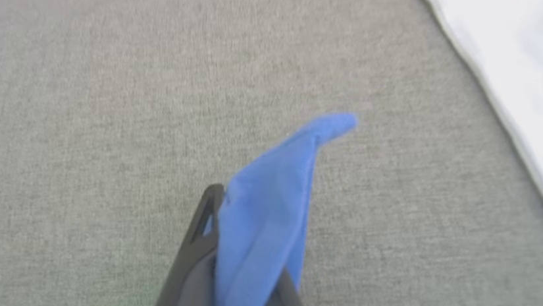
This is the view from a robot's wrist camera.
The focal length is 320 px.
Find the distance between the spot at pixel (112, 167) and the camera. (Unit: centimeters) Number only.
14.5
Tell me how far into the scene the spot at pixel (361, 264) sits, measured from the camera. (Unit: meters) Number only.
0.126
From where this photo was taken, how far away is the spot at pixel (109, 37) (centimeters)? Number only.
17.9
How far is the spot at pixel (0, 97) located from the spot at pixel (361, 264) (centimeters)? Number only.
21.4
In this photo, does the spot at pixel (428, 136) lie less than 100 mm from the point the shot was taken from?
no
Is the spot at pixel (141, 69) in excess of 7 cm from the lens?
yes
